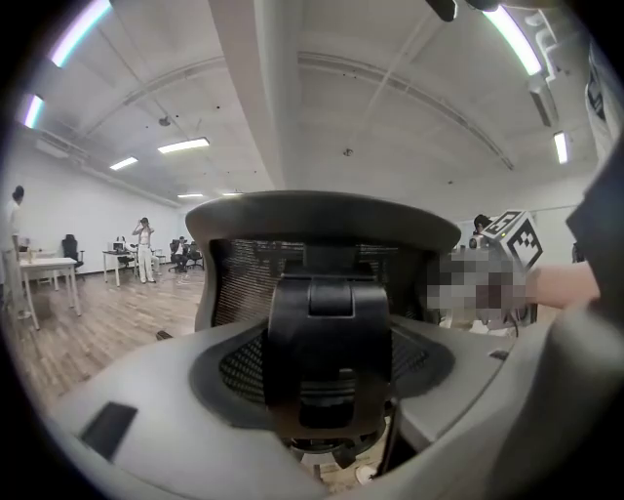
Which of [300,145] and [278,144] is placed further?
[300,145]

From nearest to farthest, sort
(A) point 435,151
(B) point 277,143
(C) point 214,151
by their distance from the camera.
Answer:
(B) point 277,143 < (A) point 435,151 < (C) point 214,151

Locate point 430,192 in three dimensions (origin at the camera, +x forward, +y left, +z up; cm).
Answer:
(437.7, -406.6, 197.1)

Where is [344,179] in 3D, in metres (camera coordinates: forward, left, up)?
(4.455, -0.863, 2.200)

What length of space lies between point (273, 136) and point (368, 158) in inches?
117.96

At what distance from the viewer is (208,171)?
3940 millimetres

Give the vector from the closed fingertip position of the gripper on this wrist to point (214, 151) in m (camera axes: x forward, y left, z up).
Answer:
(2.949, 2.770, 2.619)

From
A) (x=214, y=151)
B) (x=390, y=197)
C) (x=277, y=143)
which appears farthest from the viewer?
(x=390, y=197)

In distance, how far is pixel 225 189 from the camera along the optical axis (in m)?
5.38

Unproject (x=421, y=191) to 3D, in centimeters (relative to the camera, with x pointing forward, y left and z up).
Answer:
(447.9, -374.0, 200.1)

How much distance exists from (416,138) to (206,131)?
4607 millimetres

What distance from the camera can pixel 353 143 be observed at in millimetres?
2869

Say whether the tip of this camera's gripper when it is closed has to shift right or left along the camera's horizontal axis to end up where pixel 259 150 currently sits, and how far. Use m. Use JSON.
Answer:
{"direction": "left", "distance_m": 0.680}

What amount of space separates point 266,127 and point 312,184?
3.96 metres

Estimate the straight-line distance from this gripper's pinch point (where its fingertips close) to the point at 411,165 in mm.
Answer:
4684

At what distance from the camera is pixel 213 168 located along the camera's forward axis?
3843 mm

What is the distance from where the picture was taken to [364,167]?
374.7 centimetres

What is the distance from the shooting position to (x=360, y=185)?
4744 millimetres

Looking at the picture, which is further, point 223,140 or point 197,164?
point 197,164

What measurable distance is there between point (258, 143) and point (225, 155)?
3163 mm

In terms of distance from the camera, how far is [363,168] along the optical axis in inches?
150.27

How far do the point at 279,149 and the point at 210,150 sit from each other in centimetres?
313.2

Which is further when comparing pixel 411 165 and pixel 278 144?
pixel 411 165

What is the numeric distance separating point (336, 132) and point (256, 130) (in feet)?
7.16

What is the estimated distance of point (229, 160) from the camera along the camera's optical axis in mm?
3611

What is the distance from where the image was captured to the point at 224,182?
4862 millimetres
